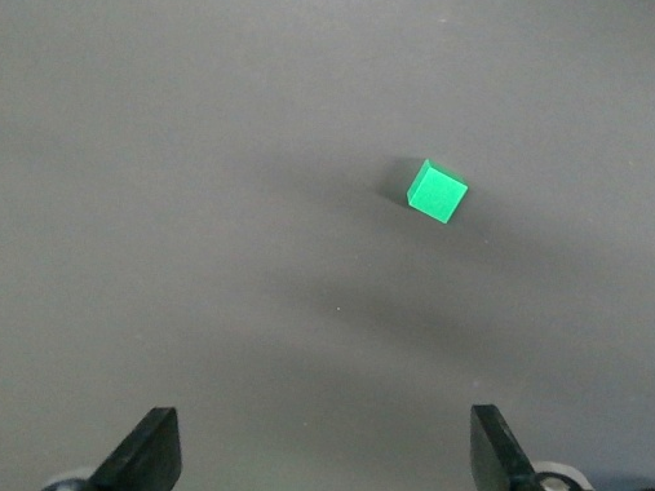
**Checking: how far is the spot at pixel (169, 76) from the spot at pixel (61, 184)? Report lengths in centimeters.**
14.7

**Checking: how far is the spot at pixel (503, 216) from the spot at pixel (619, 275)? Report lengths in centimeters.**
12.5

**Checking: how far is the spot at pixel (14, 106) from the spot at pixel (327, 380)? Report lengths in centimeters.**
38.2

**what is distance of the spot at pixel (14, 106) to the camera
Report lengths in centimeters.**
45.4

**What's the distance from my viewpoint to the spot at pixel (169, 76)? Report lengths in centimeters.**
43.2

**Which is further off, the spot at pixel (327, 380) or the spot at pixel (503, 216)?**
spot at pixel (327, 380)

